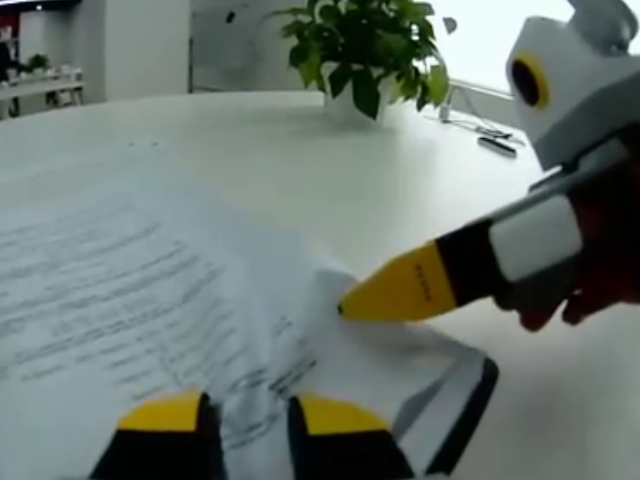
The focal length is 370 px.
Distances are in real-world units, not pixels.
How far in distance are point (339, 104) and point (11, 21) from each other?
22.132 feet

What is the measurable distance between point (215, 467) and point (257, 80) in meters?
3.192

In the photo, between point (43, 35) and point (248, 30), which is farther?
point (43, 35)

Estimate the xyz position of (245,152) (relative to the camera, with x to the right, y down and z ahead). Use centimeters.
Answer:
(-9.4, -11.3, 44.7)

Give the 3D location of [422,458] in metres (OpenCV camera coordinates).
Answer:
(0.041, 0.079, 0.112)

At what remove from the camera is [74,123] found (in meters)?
0.569

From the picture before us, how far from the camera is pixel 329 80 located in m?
0.669

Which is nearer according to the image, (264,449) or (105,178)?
(264,449)

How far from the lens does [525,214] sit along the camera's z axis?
10.9cm

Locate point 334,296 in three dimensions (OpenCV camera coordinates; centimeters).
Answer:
(0.8, 2.8, 17.9)

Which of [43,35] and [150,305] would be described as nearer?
[150,305]

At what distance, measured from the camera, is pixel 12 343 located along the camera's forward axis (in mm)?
111

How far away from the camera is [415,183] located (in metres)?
0.416

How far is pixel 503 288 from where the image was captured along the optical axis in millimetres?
118

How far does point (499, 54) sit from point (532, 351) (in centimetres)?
229.1

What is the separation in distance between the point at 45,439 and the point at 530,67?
243 mm

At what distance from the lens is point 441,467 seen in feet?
0.371

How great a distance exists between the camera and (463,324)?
0.194m

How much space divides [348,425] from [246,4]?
138.78 inches

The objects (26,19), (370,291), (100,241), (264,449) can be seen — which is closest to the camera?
(264,449)

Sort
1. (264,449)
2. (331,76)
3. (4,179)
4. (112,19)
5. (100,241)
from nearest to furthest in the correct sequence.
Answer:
(264,449), (100,241), (4,179), (331,76), (112,19)

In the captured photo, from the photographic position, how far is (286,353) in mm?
144
